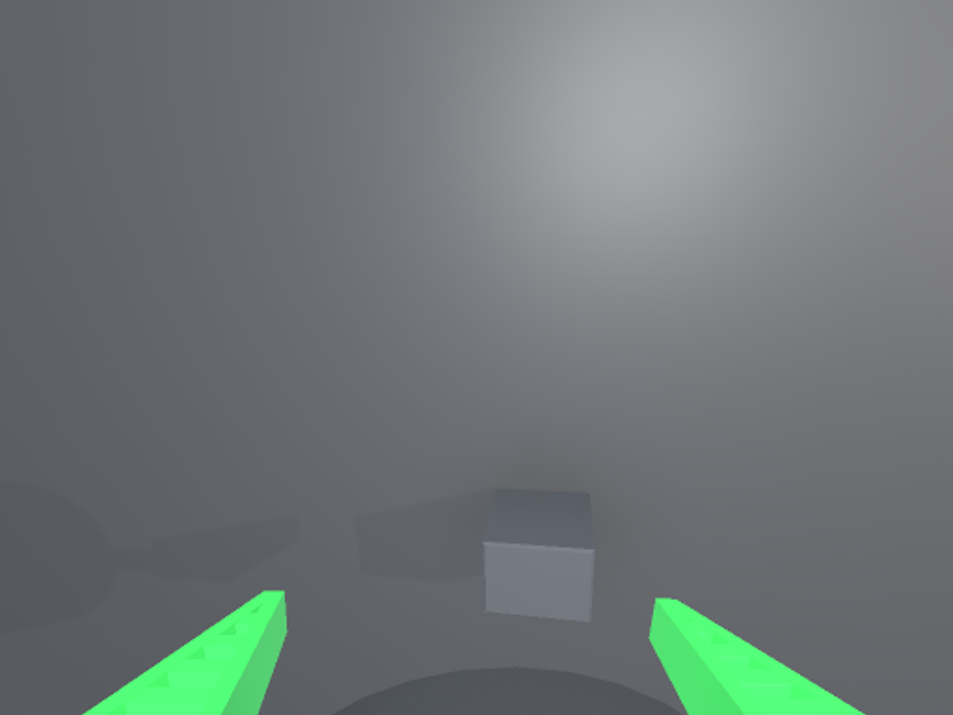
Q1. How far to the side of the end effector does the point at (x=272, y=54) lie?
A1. left: 6.3cm

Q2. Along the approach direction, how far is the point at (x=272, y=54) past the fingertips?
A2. 11.6cm

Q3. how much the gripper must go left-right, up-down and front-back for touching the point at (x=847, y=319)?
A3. right: 12.6cm / up: 5.7cm / forward: 7.7cm

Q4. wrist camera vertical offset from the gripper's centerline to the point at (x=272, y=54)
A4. up: 14.3cm

